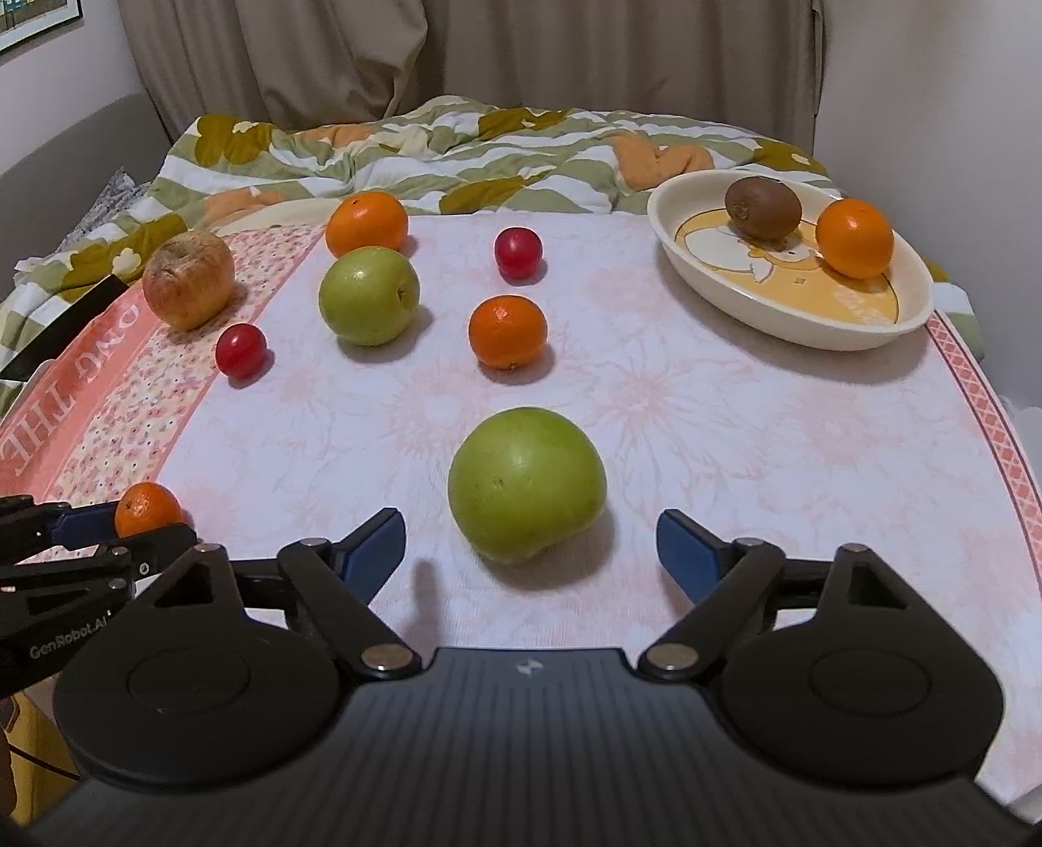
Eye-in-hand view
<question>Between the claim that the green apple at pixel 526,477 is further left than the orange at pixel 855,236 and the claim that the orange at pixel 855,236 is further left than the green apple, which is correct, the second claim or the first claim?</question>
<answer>the first claim</answer>
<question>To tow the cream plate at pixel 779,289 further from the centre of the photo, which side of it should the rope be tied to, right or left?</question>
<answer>right</answer>
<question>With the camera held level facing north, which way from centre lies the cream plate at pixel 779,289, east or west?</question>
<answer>east</answer>
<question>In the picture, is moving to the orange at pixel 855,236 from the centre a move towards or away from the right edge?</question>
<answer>towards</answer>
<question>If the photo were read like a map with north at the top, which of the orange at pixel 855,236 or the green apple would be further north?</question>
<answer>the orange</answer>
